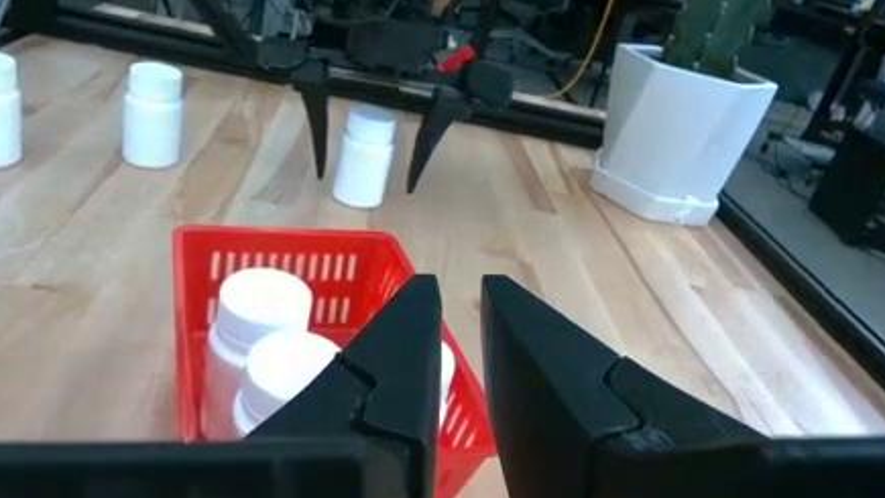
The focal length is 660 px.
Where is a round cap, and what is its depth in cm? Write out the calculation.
Location: (155, 86)
Opposite edges: (129, 81), (182, 81)
Size in pixels = 182 − 129 = 53 px
Real size ≈ 3.7 cm
Depth = focal length × real size / size in pixels = 660 × 3.7 / 53 = 46.1 cm
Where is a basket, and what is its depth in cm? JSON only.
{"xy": [355, 269], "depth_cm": 35.9}
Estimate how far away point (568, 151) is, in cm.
75.1
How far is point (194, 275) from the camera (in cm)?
32.6
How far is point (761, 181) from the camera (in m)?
3.54
